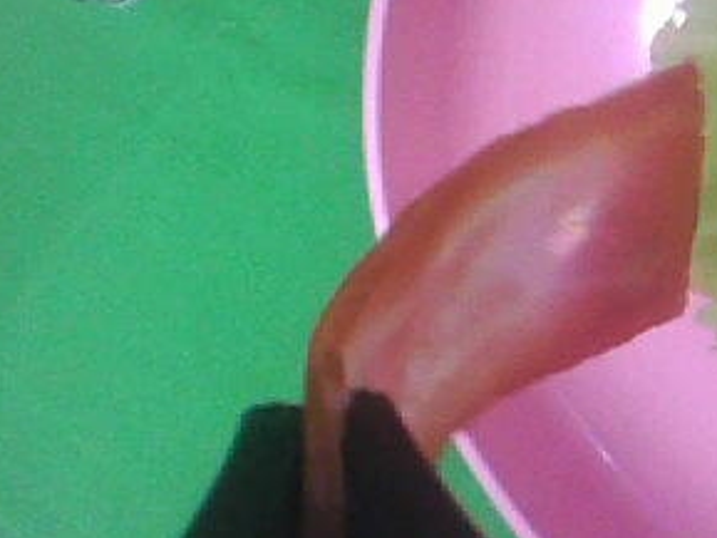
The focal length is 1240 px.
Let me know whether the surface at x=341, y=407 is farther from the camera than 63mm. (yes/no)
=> yes
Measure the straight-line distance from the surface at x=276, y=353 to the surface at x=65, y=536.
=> The distance is about 95mm.
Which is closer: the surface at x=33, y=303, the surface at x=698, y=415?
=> The surface at x=698, y=415.
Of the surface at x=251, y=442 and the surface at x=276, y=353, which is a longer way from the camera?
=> The surface at x=276, y=353, by depth.
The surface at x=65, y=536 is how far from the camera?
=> Close to 332mm.
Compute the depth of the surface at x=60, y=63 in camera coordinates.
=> The depth is 285mm.
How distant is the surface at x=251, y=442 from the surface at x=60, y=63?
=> 197mm
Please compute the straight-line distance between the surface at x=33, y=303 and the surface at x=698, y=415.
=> It's about 168mm.
